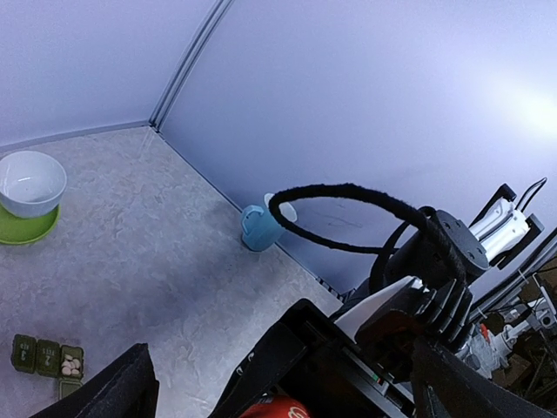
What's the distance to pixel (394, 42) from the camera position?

57.1 cm

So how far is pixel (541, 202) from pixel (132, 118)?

106.5 cm

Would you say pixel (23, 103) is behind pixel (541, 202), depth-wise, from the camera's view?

No

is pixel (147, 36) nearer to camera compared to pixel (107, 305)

No

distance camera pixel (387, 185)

67.5 cm

